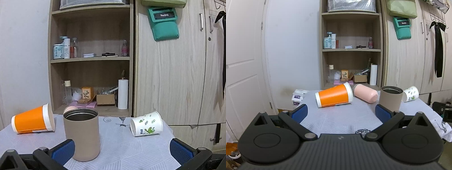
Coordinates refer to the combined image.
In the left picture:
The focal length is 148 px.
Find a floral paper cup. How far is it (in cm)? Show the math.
Location: (147, 123)
Opposite edges: (145, 114), (148, 135)
Apparent size = sqrt((148 - 145)**2 + (135 - 114)**2) = 21 px
Physical size ~ 6.0 cm
Depth = focal length * physical size / apparent size = 148 * 6.0 / 21 = 42.3 cm
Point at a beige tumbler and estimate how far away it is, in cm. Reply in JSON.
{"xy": [82, 134], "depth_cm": 28.2}
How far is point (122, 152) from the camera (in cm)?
35.1
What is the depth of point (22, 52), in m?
1.054
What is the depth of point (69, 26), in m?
0.938
